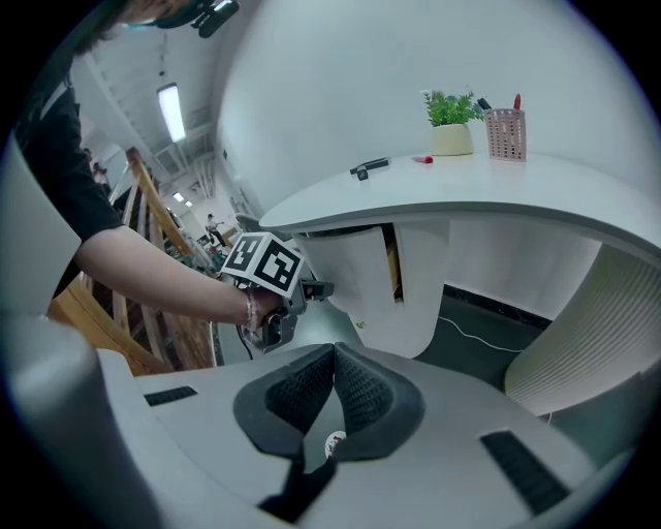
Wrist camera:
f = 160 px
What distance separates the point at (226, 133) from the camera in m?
approx. 1.693 metres
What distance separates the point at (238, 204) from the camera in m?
approx. 3.404 metres
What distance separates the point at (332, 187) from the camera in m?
approx. 0.350 metres
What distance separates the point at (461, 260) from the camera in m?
approx. 0.641 metres
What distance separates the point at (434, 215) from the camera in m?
approx. 0.120 metres
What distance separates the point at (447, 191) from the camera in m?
approx. 0.123 metres
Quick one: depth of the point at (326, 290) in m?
approx. 0.295 metres
